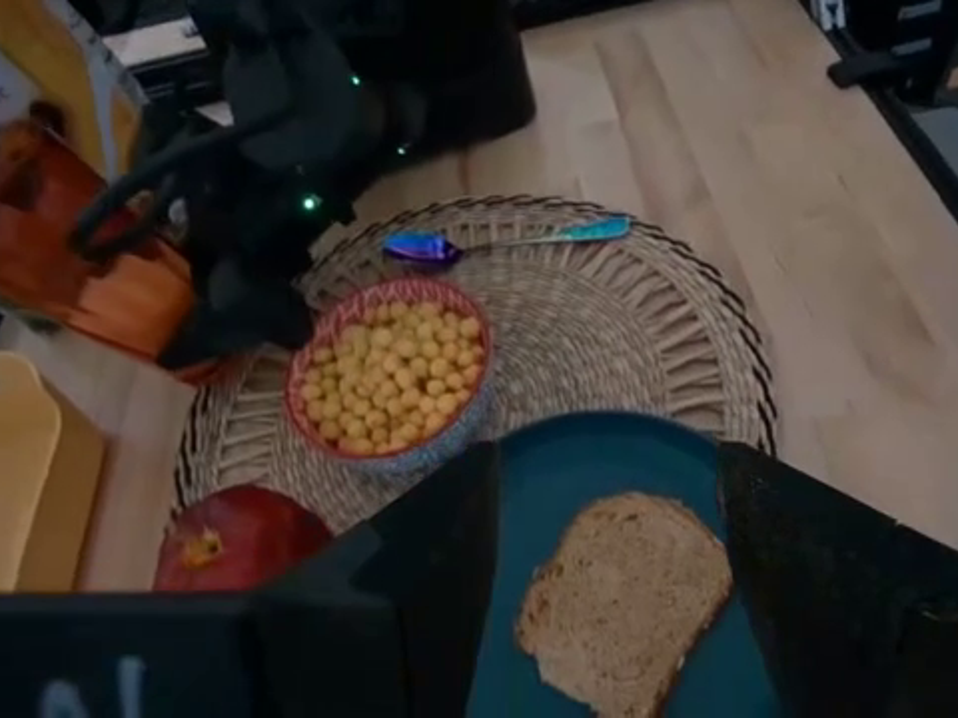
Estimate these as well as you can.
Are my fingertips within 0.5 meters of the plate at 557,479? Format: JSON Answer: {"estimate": true}
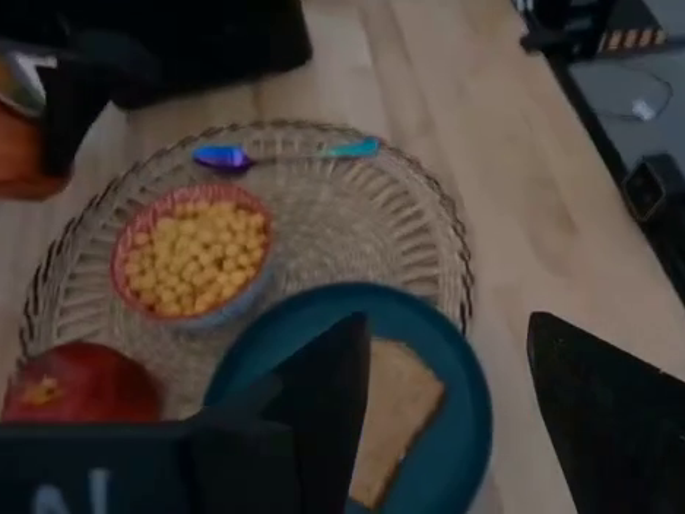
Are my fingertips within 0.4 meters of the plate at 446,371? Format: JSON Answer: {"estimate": true}
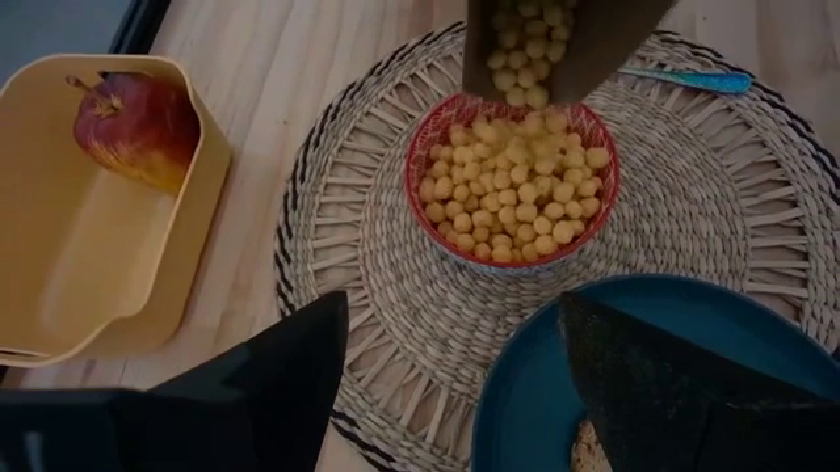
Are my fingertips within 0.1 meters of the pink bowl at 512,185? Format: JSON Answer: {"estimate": false}
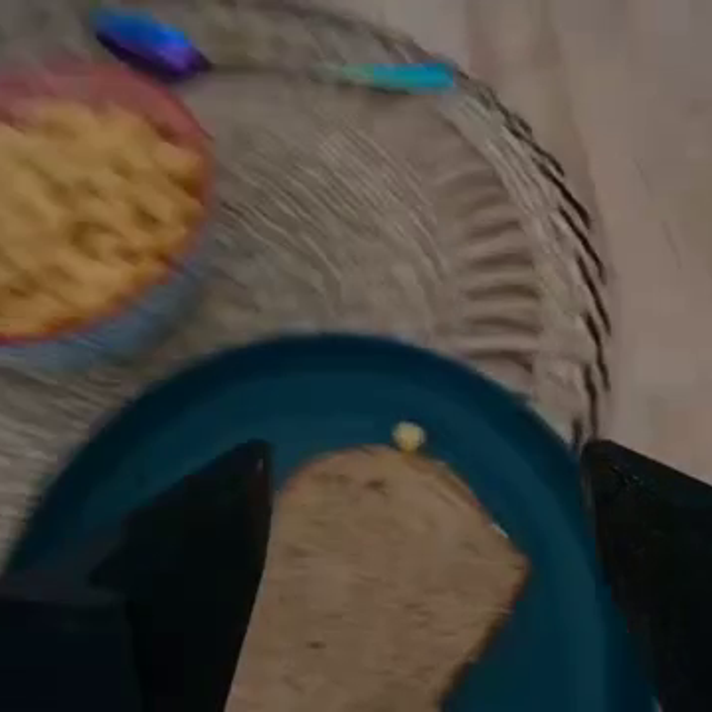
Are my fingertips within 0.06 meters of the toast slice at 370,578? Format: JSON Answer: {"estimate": false}
